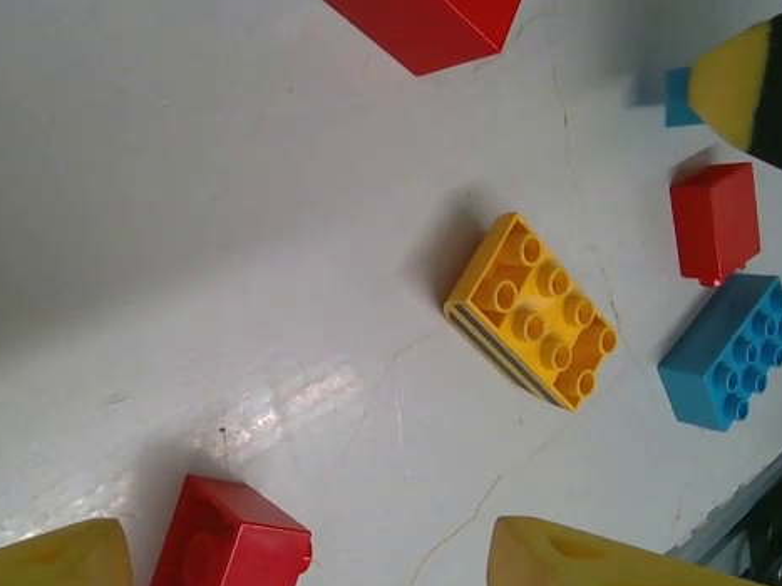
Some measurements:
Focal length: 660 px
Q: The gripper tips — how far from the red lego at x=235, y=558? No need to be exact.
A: 5 cm.
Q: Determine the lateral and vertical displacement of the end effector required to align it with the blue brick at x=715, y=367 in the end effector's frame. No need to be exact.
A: Right: 16 cm, down: 6 cm.
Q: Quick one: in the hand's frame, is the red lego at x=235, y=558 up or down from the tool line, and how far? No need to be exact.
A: Down: 4 cm.
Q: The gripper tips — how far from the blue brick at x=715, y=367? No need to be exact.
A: 23 cm.
